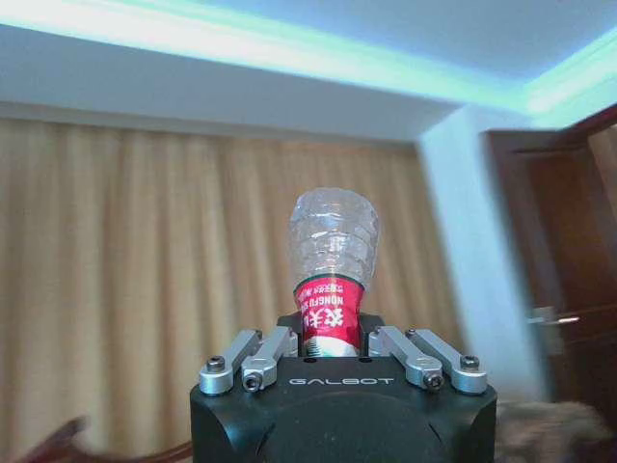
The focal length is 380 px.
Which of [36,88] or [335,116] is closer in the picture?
[36,88]

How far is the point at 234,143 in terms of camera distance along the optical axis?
79.58 inches

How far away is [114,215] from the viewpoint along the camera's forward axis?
164.6cm

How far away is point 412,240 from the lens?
2.340 meters

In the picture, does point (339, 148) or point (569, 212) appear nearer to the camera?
point (569, 212)

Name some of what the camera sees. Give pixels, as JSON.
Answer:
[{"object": "bottle", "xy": [332, 252]}]

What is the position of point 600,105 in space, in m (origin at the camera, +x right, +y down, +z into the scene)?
(1.536, -0.693, 1.997)

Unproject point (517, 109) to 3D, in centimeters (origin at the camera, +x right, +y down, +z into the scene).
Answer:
(118.5, -72.7, 215.9)

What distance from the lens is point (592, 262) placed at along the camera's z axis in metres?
1.822

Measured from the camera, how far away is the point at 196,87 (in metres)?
1.513

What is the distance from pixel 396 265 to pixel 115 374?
151.1cm

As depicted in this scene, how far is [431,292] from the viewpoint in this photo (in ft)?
7.452

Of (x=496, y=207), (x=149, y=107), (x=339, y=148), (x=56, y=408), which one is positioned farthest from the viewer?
(x=339, y=148)

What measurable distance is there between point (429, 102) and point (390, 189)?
65.1 cm

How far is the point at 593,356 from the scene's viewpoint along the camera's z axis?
169.0 centimetres

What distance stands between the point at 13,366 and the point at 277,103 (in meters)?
1.452

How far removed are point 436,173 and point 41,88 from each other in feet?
6.109

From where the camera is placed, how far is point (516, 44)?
1.872 metres
